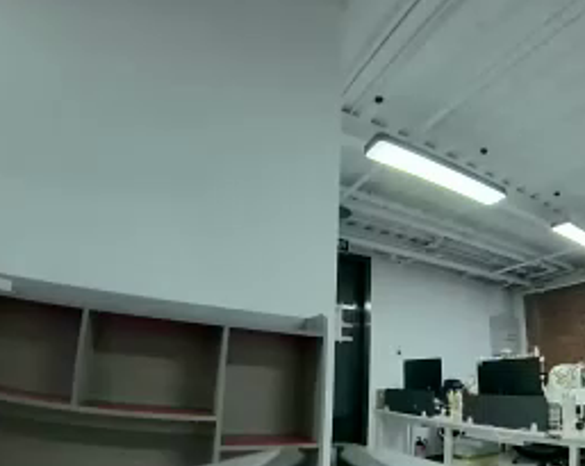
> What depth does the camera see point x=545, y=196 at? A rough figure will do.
About 303 centimeters.
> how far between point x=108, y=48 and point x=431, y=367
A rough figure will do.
About 351 centimeters.
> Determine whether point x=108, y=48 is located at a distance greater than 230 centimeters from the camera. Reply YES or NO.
NO.
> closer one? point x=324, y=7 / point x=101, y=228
Point x=101, y=228.
